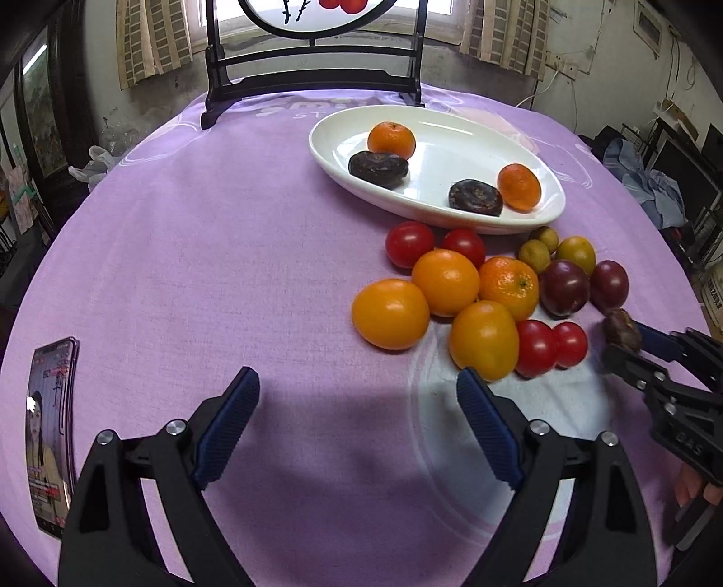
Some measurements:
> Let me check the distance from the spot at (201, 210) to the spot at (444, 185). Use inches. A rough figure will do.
8in
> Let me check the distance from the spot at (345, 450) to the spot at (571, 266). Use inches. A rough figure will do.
7in
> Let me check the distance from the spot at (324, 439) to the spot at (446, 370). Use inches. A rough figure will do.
3in
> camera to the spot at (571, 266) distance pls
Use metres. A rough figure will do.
0.14m
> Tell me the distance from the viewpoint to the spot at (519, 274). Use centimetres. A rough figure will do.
14cm
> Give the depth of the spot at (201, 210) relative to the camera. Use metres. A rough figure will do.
0.20m
